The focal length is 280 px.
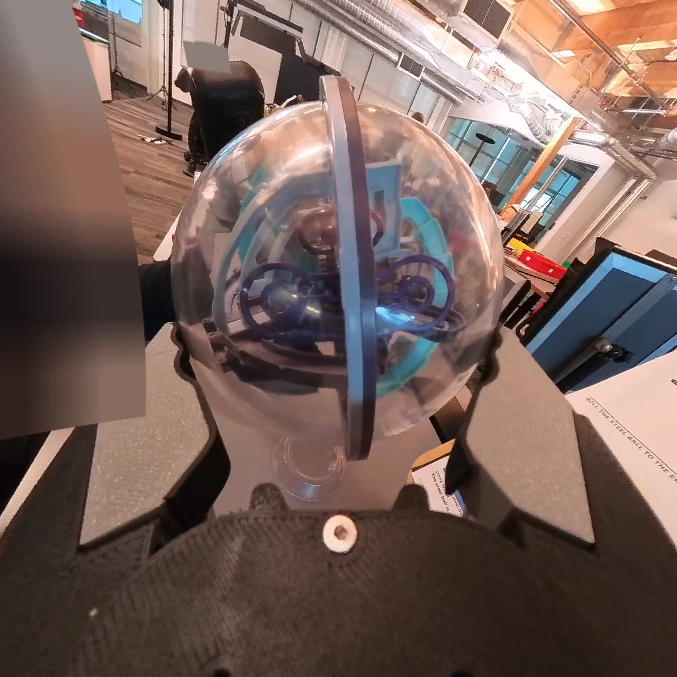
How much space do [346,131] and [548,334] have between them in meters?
0.67

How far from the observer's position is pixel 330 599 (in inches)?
1.67

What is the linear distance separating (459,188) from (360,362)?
75 millimetres

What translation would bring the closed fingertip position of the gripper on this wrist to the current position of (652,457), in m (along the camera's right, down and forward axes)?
(0.305, 0.129, 0.122)

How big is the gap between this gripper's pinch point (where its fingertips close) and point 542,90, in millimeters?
6416

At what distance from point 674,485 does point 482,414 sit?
13.31 inches

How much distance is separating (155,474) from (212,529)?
22mm

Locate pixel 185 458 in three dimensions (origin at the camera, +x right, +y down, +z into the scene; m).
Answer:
(-0.035, 0.028, 0.066)

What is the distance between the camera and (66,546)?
0.168 feet

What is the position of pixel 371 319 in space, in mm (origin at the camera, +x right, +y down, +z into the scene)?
(9, -5, 79)

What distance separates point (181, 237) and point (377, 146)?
7.8 centimetres

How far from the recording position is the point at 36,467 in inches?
11.81

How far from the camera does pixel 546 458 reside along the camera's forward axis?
0.07m

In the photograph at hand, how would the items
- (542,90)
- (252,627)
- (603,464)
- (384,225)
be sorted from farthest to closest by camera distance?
(542,90)
(384,225)
(603,464)
(252,627)

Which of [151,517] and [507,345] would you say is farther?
[507,345]

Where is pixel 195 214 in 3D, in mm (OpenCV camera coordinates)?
(-52, -45, 104)

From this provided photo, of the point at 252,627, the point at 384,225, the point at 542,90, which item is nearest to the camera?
the point at 252,627

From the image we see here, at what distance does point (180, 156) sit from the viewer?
395.8 cm

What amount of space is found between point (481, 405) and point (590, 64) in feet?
23.30

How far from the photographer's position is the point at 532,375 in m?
0.09

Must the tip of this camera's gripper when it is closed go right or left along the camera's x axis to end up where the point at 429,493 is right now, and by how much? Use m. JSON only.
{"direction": "right", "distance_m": 0.121}

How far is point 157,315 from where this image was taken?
41.0cm

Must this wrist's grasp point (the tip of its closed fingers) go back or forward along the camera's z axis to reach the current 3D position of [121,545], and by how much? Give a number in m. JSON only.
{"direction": "back", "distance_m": 0.101}

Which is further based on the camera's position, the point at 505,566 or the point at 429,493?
the point at 429,493

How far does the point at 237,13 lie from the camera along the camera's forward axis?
119.2 centimetres

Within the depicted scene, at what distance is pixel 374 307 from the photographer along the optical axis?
0.08 metres

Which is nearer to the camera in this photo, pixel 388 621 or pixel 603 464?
pixel 388 621
